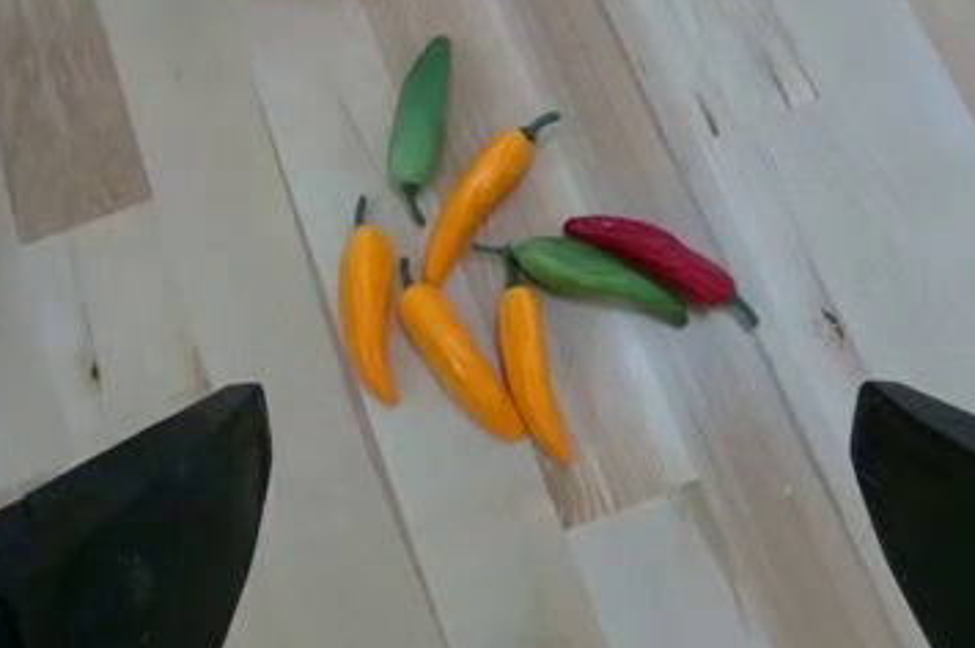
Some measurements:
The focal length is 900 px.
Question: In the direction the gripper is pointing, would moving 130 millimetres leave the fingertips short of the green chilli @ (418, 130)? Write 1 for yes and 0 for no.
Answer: 1

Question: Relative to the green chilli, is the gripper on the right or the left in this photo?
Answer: right

